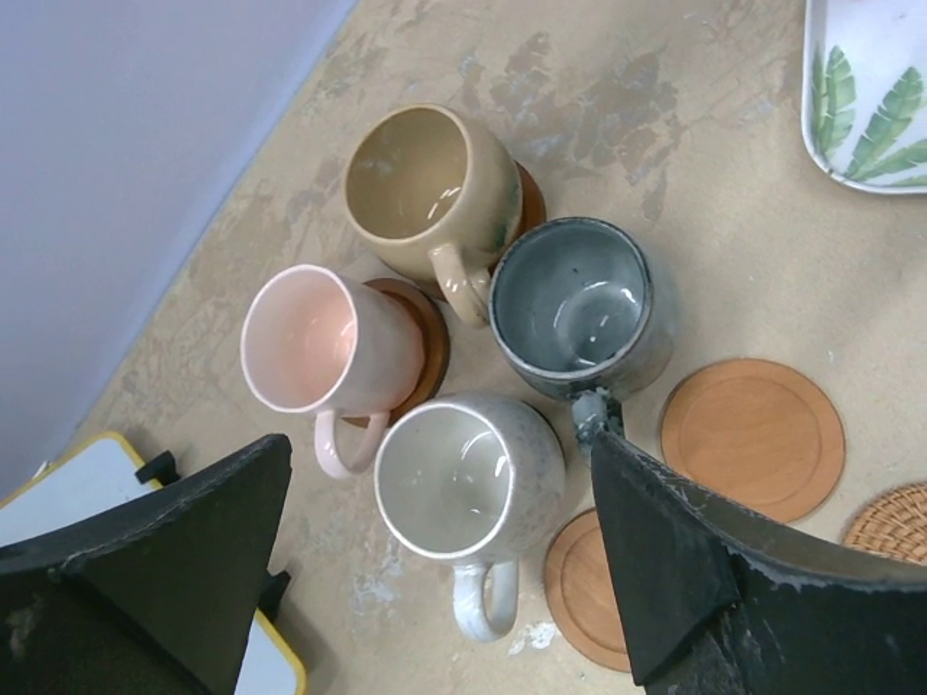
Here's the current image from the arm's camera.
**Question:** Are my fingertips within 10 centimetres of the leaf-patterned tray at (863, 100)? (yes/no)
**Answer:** no

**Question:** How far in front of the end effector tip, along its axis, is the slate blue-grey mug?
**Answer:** around 16.8 centimetres

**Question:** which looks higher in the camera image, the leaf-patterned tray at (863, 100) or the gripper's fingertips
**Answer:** the leaf-patterned tray at (863, 100)

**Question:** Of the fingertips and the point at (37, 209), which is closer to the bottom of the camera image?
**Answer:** the fingertips

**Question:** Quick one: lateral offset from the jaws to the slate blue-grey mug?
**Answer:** 7.8 centimetres right

